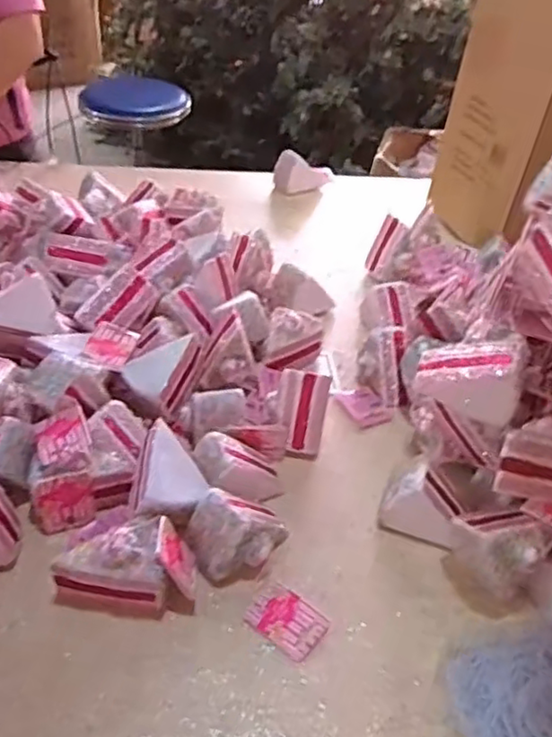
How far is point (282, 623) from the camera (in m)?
0.53
